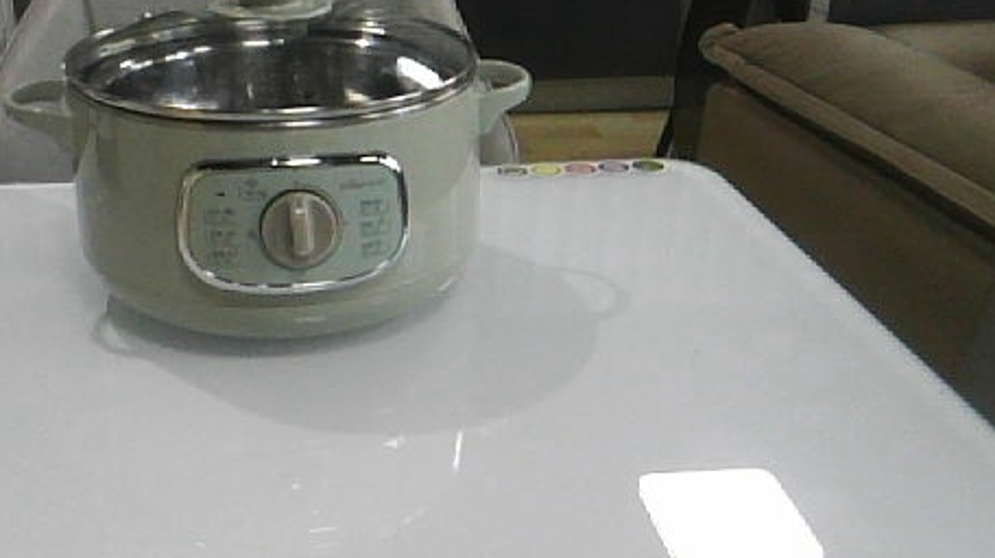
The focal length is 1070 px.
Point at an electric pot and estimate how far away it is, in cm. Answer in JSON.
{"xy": [271, 142], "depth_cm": 53.6}
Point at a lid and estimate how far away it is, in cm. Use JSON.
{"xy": [280, 55], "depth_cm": 61.3}
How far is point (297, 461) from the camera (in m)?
0.52
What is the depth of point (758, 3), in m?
1.89
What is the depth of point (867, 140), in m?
1.30
